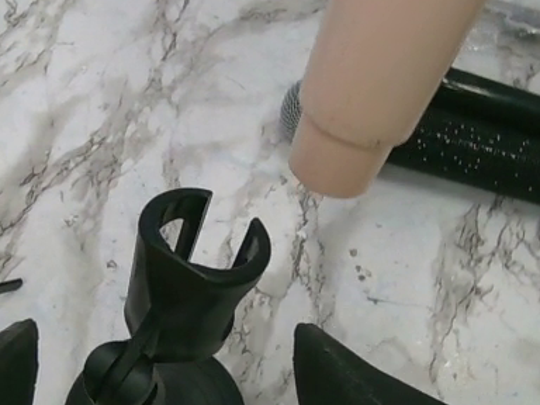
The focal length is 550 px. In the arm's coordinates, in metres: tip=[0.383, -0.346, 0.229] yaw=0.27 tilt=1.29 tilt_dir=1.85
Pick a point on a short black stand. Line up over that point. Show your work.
Short black stand: at (193, 274)
Spot straight below the gripper: (169, 356)
Gap right in the picture ≈ 0.007 m
Gap up in the picture ≈ 0.016 m
Picture right, in the arm's axes = (cos(yaw), sin(yaw)) = (cos(0.27), sin(0.27)) = (0.964, 0.267)
Picture up, in the arm's axes = (-sin(yaw), cos(yaw)) = (-0.267, 0.964)
Move = gap right * picture right + gap up * picture up = 0.007 * (0.964, 0.267) + 0.016 * (-0.267, 0.964) = (0.002, 0.017) m
New position = tip + move = (0.383, -0.346) + (0.002, 0.017) = (0.385, -0.329) m
Length of the move = sqrt(0.002^2 + 0.017^2) = 0.017 m
Lined up before moving (within 0.02 m)? 0.017 < 0.02, so yes
